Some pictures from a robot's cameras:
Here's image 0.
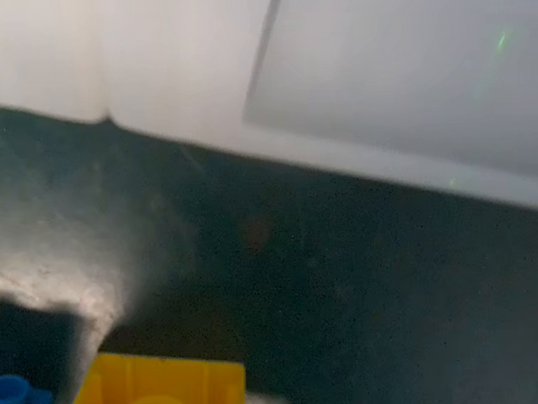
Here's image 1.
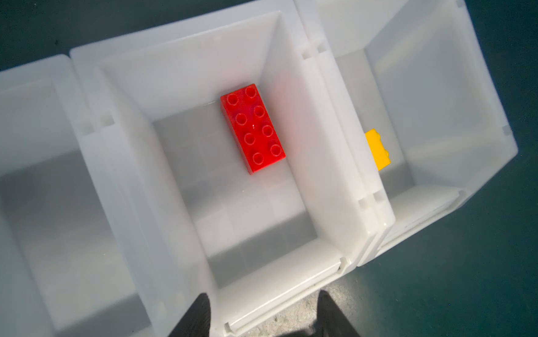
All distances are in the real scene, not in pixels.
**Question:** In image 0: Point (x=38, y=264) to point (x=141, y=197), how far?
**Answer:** 2.6 cm

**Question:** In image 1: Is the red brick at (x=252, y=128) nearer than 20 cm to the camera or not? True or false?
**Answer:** True

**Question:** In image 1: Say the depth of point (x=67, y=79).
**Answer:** Roughly 9.7 cm.

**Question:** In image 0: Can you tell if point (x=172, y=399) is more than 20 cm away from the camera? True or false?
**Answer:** False

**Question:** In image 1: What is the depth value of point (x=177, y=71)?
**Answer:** 12.9 cm, roughly.

